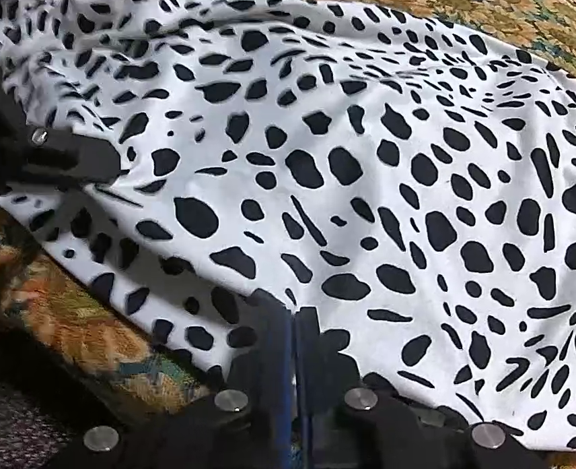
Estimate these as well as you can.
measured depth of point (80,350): 14.4 cm
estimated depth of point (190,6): 22.1 cm
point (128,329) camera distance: 14.4 cm
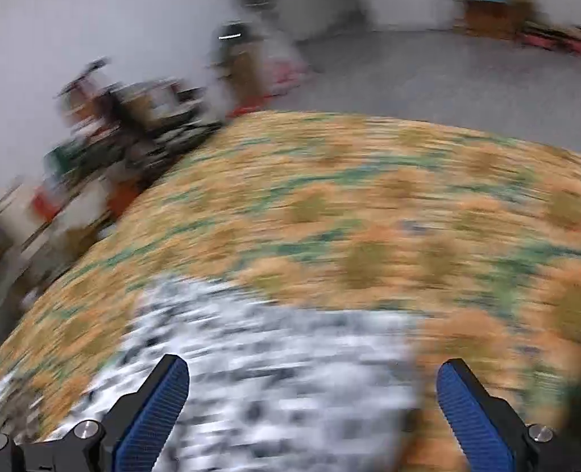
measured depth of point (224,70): 259.8 cm
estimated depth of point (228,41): 253.1 cm
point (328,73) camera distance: 264.8 cm
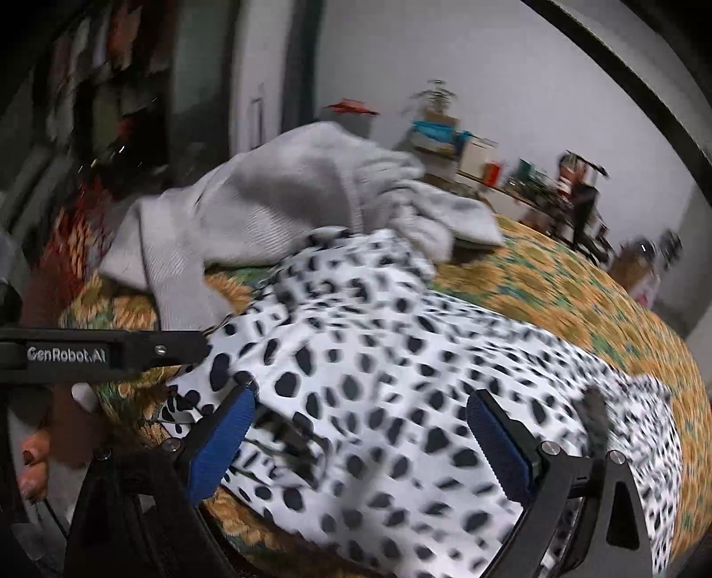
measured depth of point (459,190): 196.6 cm
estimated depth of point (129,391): 13.4 cm
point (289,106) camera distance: 205.3 cm
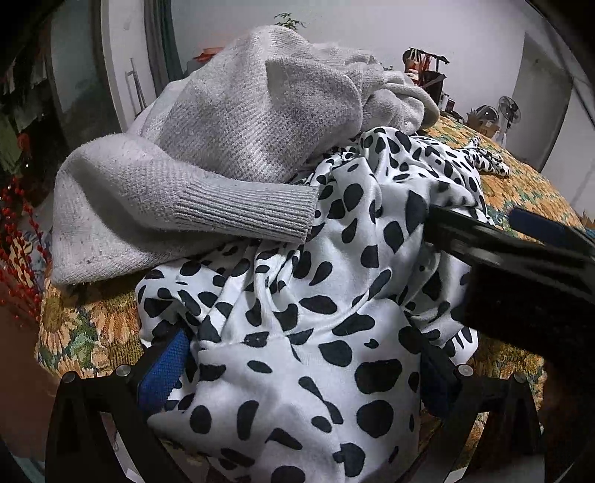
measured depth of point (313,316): 8.5 cm
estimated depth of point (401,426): 6.0 cm
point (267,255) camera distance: 10.2 cm
